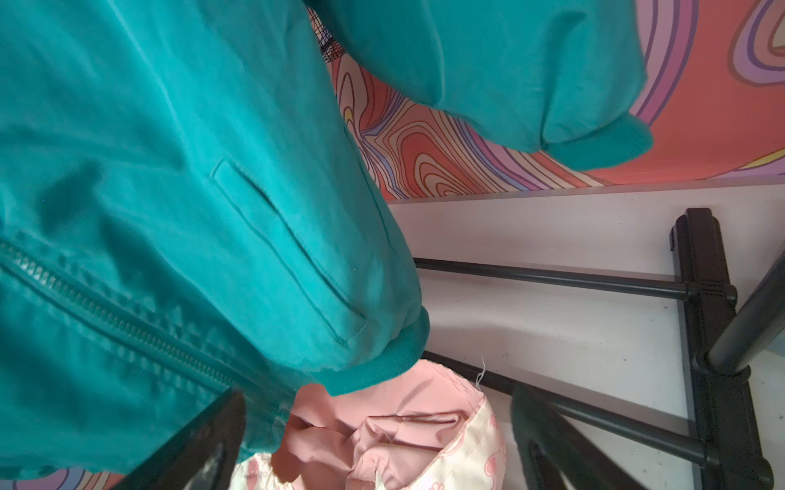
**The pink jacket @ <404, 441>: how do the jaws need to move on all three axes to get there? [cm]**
2.3 right, 20.1 down, 10.3 forward

